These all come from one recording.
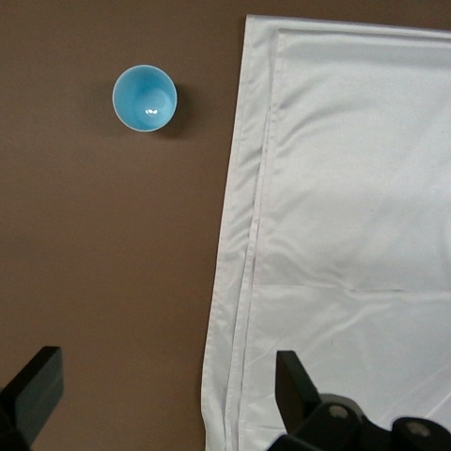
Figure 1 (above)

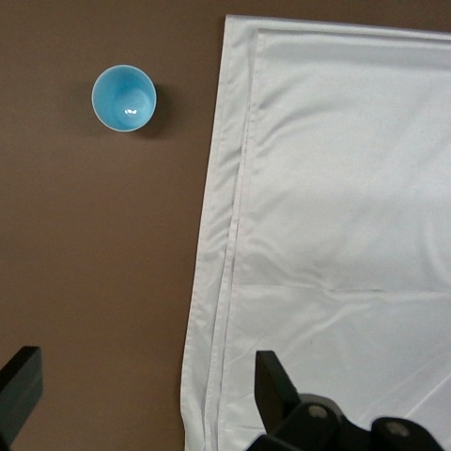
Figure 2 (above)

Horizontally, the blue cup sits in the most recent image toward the left.
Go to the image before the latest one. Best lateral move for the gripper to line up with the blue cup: left.
